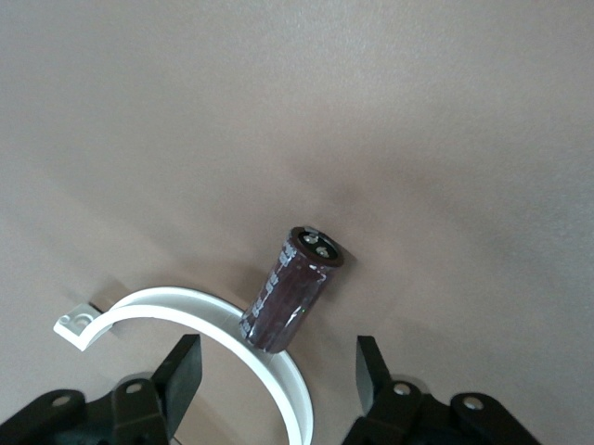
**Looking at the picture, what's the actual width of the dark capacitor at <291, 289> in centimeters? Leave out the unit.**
2.5

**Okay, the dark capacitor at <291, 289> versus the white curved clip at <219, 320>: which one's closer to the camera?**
dark capacitor

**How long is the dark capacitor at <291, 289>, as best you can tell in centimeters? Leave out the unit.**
6.6

